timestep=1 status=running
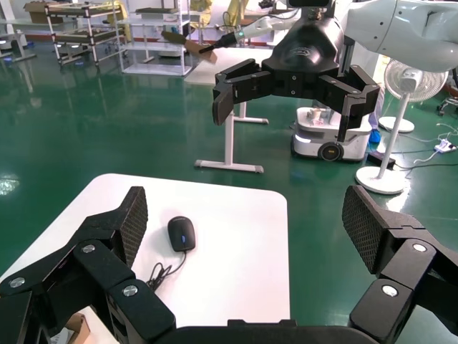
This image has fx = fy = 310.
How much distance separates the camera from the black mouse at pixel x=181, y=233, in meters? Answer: Around 0.64 m
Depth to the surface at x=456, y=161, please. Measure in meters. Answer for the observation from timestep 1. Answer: Around 2.06 m
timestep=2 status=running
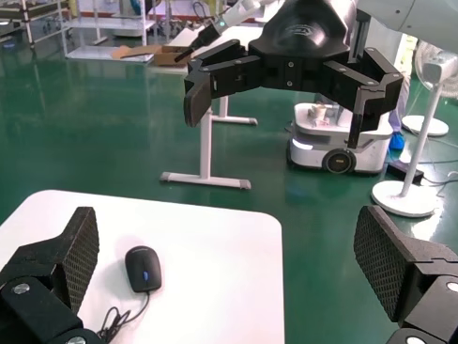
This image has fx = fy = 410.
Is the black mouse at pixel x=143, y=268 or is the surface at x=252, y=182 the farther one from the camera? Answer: The surface at x=252, y=182
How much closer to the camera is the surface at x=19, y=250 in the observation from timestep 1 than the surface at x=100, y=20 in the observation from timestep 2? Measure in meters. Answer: 2.69 m
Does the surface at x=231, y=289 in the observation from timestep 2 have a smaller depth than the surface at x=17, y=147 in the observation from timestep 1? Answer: Yep
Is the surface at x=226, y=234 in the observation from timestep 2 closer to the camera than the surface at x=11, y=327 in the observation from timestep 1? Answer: Nope
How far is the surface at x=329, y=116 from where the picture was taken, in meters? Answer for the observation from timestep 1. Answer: Around 1.84 m
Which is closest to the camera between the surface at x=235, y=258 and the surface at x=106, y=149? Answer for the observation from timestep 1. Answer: The surface at x=235, y=258
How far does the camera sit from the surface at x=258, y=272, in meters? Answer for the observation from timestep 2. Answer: Around 0.68 m
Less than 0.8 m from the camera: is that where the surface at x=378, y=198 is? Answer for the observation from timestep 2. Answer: Nope
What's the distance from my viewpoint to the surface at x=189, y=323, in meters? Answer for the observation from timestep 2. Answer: Around 0.58 m
